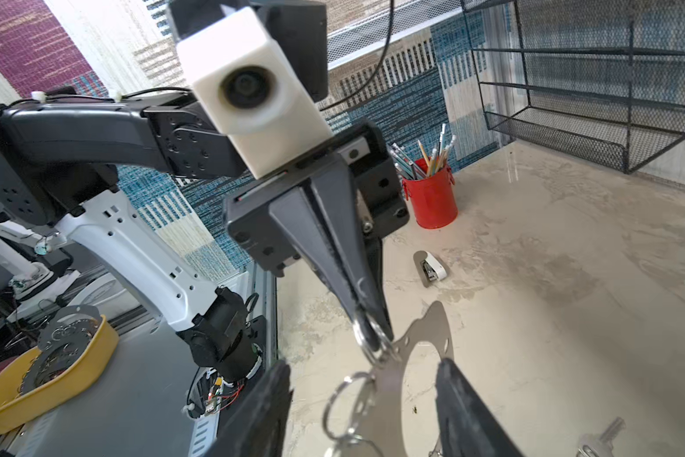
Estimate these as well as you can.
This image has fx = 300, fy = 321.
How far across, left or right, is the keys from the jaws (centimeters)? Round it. right by 22 centimetres
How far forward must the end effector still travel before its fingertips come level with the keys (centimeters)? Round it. about 9 centimetres
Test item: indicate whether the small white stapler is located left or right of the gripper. right
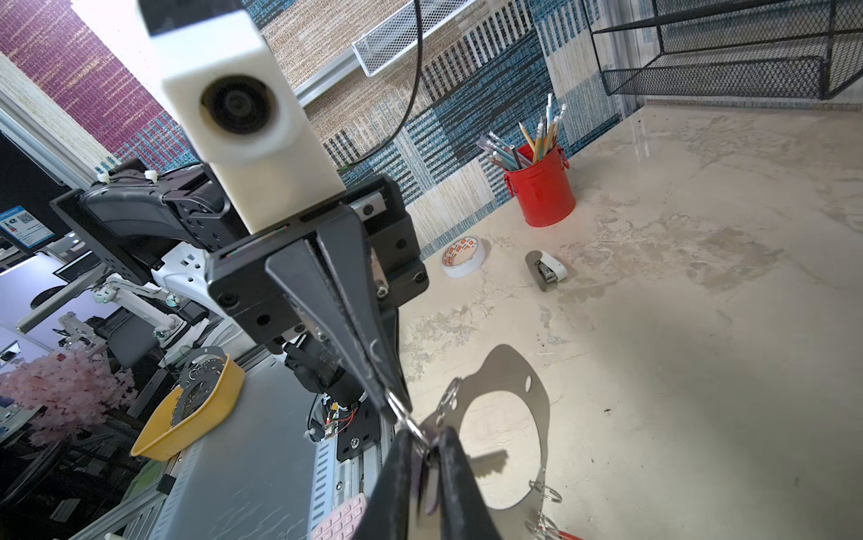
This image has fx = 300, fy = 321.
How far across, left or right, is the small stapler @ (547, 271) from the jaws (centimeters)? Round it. right by 17 centimetres
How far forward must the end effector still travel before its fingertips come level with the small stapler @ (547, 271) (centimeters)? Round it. about 33 centimetres
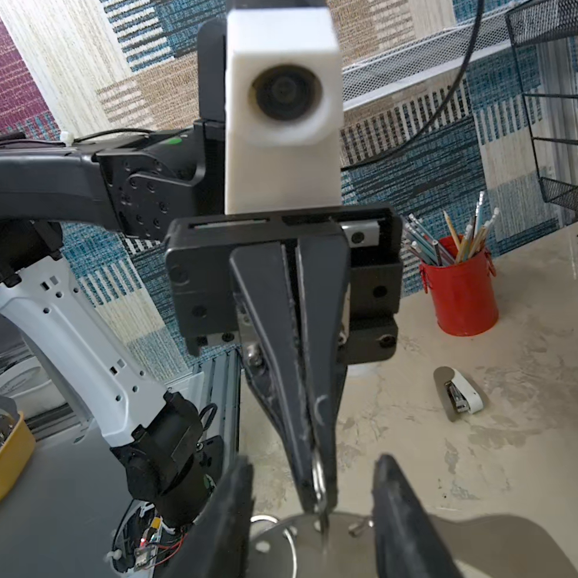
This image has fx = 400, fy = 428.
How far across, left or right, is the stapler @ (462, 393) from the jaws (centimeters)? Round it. right by 18 centimetres
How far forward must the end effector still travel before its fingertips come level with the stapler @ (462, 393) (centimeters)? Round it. about 29 centimetres
